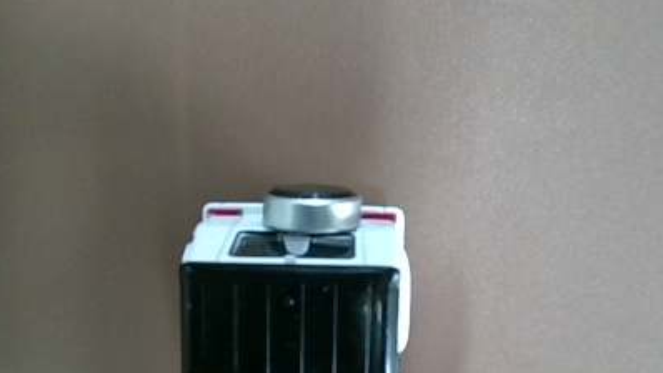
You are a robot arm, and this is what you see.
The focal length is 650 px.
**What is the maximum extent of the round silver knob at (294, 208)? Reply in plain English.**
About 20 millimeters.

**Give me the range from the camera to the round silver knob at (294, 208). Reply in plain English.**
129 millimeters, roughly.

